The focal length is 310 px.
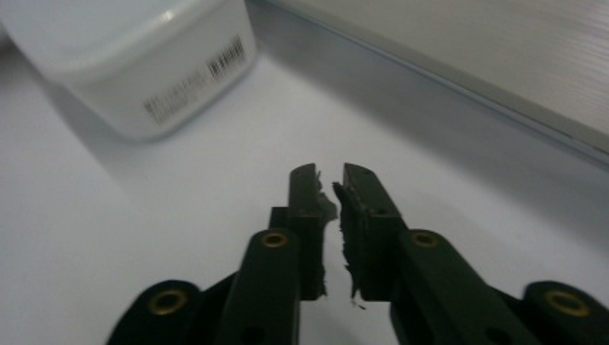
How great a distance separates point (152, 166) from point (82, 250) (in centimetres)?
5.6

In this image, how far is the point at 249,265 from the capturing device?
6.4 centimetres

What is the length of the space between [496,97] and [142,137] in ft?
0.646

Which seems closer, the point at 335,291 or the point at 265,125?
the point at 335,291

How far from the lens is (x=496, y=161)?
0.152 meters

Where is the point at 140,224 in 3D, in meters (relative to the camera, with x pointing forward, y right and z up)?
(0.163, -0.086, -0.027)

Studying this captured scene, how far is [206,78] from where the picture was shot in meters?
0.180

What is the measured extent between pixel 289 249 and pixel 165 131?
0.150m

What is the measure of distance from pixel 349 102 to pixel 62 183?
6.95 inches

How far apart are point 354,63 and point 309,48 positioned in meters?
0.034

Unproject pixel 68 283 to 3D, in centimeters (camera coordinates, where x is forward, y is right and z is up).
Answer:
(15.3, -11.7, -5.5)

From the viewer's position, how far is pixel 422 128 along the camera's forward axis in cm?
16.7

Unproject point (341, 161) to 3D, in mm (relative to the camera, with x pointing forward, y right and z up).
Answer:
(165, 20, 6)

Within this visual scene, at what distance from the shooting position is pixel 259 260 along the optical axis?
65mm

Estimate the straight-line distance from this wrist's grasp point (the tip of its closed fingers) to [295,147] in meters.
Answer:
0.067

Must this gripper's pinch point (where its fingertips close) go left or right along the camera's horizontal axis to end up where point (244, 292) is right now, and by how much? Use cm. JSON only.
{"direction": "left", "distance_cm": 2.0}

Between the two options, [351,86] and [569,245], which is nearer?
[569,245]

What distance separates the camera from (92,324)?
0.143m

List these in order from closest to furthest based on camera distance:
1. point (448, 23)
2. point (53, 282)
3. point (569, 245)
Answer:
point (569, 245) < point (53, 282) < point (448, 23)

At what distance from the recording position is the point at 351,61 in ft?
0.654

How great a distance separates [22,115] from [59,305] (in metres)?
0.145

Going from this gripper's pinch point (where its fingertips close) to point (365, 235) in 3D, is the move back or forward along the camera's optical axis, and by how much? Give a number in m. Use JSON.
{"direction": "back", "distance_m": 0.035}

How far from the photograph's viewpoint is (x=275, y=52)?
0.214 metres

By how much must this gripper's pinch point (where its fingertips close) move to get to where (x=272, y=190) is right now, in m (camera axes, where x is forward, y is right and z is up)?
(0.050, -0.025, -0.001)

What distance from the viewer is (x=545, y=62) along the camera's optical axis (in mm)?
162

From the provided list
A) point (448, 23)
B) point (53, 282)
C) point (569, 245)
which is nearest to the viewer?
point (569, 245)

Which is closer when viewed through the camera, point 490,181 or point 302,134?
point 490,181
